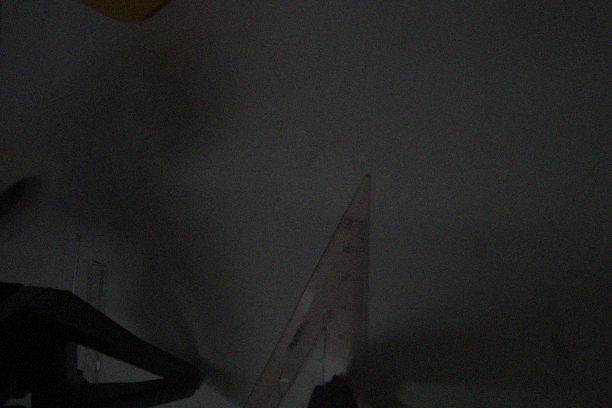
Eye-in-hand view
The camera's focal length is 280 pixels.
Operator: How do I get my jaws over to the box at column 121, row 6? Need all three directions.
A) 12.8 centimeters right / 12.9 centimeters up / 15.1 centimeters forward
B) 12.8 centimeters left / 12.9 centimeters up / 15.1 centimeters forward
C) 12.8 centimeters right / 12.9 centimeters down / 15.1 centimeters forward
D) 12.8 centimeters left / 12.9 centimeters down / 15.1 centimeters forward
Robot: B)
